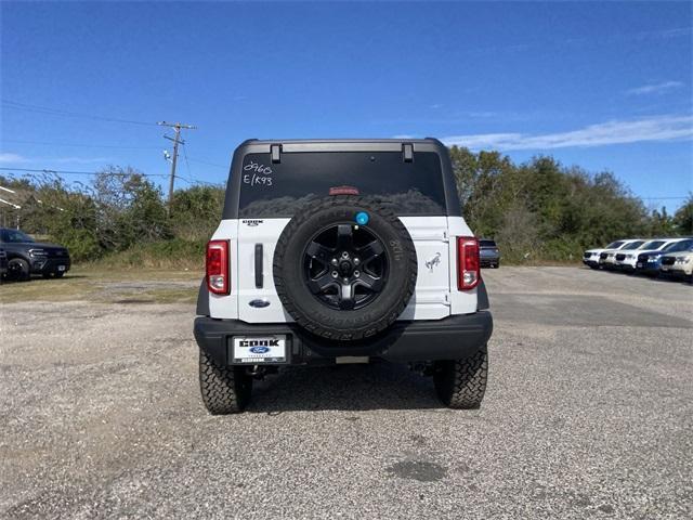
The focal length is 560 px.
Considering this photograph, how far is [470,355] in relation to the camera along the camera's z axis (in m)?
3.99

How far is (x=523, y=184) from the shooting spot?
44812 millimetres

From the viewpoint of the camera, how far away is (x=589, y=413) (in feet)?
14.8

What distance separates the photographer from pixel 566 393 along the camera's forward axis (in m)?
5.09

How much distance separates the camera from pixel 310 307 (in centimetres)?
360

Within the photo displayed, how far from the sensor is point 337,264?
12.1 feet

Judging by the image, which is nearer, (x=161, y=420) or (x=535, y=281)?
(x=161, y=420)

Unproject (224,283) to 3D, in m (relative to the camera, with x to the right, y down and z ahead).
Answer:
(-0.85, 0.16, 3.92)

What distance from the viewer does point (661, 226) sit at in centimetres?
4141

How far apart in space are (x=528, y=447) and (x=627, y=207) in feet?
135

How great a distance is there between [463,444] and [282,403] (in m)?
1.67

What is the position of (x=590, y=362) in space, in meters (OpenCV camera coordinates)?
(2.76, 1.16, 6.38)

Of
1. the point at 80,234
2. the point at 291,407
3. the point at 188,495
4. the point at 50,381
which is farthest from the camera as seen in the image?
the point at 80,234

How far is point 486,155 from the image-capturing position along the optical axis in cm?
4759

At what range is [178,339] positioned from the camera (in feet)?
25.3

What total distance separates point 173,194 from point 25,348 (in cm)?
2858

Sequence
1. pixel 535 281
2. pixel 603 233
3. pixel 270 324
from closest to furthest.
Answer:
1. pixel 270 324
2. pixel 535 281
3. pixel 603 233

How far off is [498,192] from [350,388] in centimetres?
4349

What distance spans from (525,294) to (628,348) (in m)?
7.85

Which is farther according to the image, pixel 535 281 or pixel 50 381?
pixel 535 281

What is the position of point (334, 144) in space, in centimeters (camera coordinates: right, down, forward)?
(-9, -87, 428)

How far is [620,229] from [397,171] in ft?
128

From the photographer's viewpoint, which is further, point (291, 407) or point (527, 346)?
point (527, 346)
